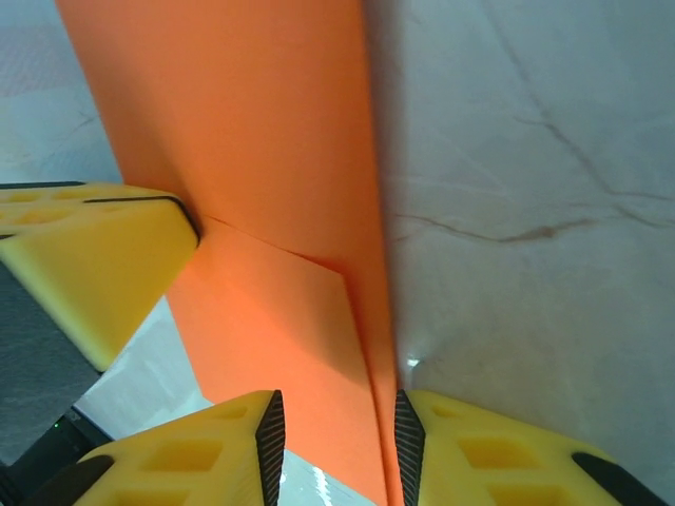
I want the one farther from the camera, point (90, 52) or point (272, 479).
point (90, 52)
Tell me the distance from the viewpoint to point (69, 118). Roughly is fine.
130 mm
Ranking point (513, 399) and point (342, 357) by distance from the camera, which comes out farther?
point (342, 357)
Based on this photo, what's the distance between point (90, 52) and point (513, 399)? Roughly is fine.
128 mm
